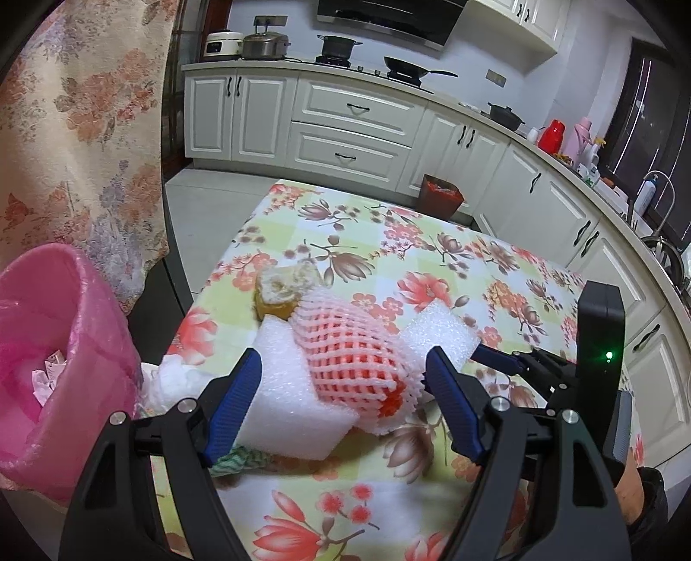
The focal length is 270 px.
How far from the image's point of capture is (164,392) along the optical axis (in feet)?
0.46

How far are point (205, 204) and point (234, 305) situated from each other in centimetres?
136.6

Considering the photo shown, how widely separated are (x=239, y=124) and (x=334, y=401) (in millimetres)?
1729

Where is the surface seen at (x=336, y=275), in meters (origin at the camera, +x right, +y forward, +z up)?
(-0.009, 0.307, 0.010)

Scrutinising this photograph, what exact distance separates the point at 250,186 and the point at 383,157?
842 millimetres

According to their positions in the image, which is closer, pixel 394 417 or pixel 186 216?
pixel 394 417

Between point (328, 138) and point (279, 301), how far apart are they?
1.47 metres

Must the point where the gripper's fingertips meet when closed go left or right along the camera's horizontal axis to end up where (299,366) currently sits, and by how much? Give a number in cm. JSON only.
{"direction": "left", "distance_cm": 2.7}

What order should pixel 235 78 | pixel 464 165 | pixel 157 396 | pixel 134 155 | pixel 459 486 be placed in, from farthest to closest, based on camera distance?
pixel 464 165 → pixel 235 78 → pixel 134 155 → pixel 459 486 → pixel 157 396

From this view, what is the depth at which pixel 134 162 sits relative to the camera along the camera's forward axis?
0.33m

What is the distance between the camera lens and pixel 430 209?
1490 mm

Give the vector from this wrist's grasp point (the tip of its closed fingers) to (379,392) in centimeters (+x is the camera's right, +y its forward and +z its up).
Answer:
(2.1, 1.3, -2.7)

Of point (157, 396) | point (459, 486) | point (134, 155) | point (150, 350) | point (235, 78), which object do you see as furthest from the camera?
point (235, 78)

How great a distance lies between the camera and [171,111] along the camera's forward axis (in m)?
1.31

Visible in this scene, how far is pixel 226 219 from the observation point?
1277 millimetres

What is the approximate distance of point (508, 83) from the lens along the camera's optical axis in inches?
52.35

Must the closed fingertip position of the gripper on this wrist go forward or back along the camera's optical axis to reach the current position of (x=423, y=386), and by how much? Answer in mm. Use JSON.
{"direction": "forward", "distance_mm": 54}

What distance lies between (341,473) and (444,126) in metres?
1.66

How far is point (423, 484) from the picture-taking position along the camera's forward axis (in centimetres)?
16.7

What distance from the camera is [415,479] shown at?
0.17 meters

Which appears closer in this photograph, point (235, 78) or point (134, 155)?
point (134, 155)

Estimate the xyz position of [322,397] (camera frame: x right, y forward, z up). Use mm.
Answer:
(-13, 147, -67)

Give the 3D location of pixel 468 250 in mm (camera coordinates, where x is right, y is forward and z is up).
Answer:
(211, 412, 58)

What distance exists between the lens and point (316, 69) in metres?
1.09

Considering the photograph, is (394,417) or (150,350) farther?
(150,350)

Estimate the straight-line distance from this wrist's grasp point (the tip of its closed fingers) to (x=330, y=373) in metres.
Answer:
0.03

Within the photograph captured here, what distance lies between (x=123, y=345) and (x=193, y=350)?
0.07 metres
